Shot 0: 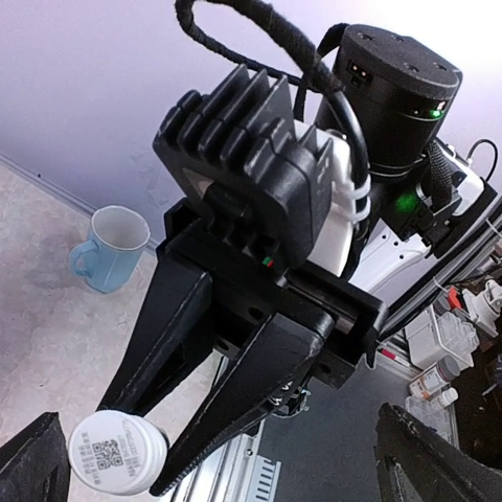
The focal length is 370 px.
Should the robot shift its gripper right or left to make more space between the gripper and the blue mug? Right.
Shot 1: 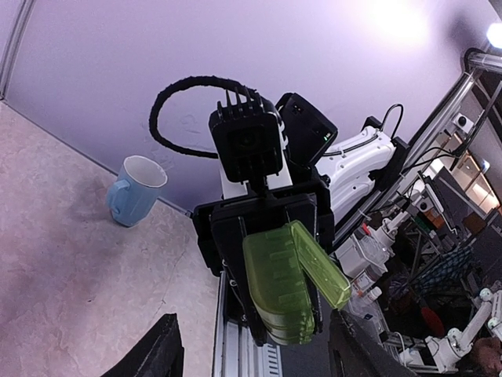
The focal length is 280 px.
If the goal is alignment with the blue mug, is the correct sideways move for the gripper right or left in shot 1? Left.
